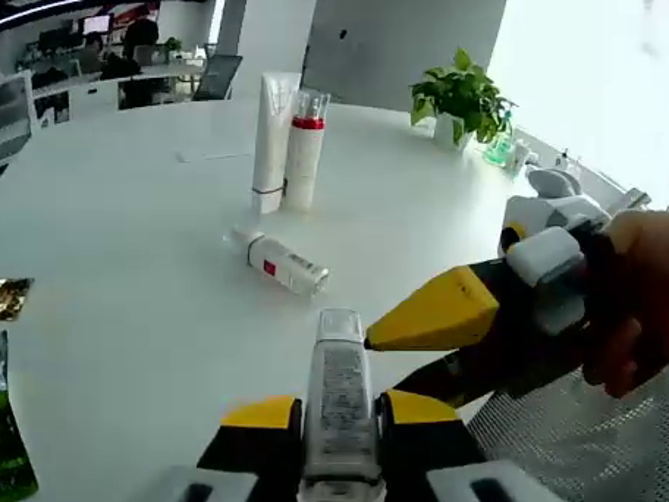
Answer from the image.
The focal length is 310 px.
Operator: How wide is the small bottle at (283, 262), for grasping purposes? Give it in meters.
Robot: I'd put it at 0.035 m.
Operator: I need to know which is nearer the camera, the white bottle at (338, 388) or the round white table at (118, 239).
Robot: The white bottle is nearer the lens.
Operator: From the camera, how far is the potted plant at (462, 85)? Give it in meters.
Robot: Its depth is about 0.888 m.
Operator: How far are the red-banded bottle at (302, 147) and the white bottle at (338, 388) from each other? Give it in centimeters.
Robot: I get 33.2 cm.
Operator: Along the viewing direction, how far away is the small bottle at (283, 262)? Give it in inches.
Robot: Estimated at 11.5 in.
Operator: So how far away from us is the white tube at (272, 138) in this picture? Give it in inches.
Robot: Approximately 13.4 in.
